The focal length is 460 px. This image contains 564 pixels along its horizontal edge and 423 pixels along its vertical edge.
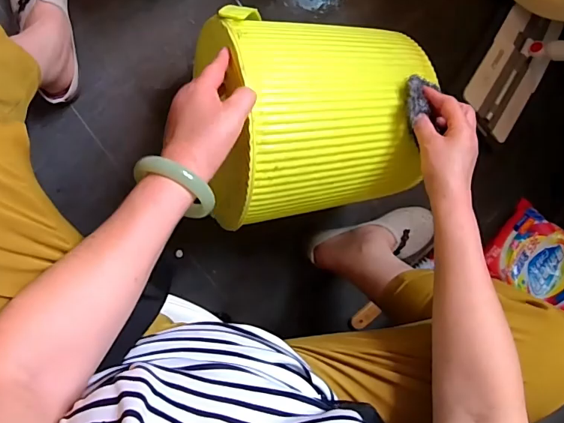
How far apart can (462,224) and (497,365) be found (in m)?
0.143

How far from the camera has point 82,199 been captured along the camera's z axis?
628mm

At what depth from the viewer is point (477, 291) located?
40.3cm

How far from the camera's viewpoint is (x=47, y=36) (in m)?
0.469

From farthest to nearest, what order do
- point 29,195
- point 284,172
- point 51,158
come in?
point 51,158 > point 284,172 > point 29,195

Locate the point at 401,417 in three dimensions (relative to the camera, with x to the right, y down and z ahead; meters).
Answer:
(0.132, 0.220, 0.445)

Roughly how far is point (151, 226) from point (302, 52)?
0.811 feet

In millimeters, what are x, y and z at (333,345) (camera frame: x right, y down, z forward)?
(59, 149, 494)

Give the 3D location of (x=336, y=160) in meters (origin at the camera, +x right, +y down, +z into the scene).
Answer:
(0.058, -0.054, 0.493)

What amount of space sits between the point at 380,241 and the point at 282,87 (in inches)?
13.09

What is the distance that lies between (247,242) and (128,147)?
24.6cm

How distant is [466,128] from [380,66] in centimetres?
11.9

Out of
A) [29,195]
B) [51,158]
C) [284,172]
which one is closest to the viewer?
[29,195]

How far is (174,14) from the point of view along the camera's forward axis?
62.0 cm

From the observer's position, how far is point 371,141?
1.649ft

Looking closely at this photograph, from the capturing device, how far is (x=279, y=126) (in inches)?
17.66

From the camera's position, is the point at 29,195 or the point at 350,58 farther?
the point at 350,58

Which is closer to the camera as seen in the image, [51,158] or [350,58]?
[350,58]

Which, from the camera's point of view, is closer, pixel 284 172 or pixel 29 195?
pixel 29 195

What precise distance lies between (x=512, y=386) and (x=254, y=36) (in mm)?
426

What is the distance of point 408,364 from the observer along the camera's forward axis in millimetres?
460

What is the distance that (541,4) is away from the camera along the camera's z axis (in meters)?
0.714

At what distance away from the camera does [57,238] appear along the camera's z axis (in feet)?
1.045
